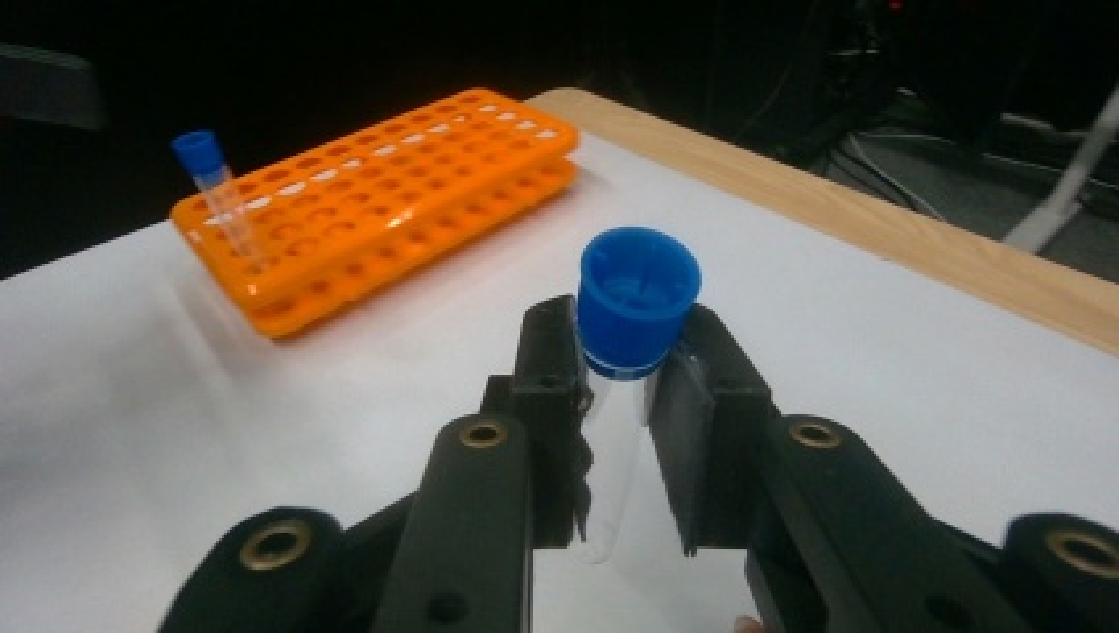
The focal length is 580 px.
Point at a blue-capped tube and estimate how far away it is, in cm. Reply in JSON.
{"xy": [196, 149], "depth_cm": 25.0}
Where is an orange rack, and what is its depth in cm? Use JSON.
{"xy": [362, 207], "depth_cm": 33.9}
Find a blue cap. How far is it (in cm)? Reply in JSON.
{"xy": [639, 286], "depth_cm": 7.2}
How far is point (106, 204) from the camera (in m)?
0.815
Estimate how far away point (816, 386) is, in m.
0.280
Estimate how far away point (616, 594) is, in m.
0.215
